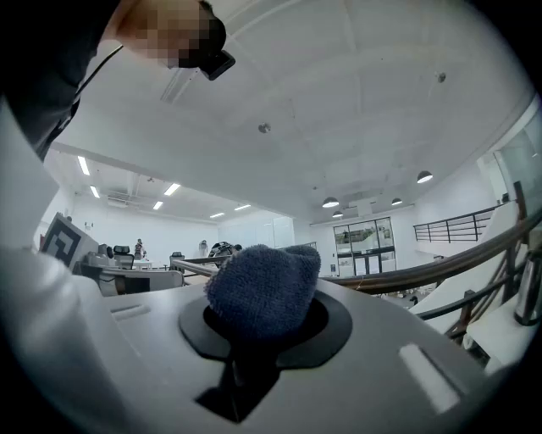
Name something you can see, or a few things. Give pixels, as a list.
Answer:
- handrail [440,270]

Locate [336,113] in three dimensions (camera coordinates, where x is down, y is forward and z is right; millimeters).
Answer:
(-1892, 1911, 1245)

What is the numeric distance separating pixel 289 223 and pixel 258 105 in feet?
13.281

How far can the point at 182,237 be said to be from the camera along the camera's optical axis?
5.621 m

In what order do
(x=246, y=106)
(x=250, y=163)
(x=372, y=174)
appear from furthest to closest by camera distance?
(x=372, y=174) → (x=250, y=163) → (x=246, y=106)

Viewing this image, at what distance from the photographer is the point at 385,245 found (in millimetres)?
5255

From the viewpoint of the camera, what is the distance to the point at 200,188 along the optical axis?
1806 millimetres

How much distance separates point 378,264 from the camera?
526.1 centimetres

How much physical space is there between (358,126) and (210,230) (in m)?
7.846

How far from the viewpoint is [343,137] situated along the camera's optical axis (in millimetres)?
2508

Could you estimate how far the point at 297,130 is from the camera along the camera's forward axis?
237.2 cm

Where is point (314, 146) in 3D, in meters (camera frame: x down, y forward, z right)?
(-1.605, 2.806, 1.051)

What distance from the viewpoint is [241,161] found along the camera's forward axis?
255.6cm

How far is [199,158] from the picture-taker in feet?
5.705

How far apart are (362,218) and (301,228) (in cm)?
352.9

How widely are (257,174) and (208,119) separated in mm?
1555

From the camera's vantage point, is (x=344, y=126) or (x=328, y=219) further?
(x=328, y=219)

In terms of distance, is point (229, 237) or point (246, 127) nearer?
point (246, 127)
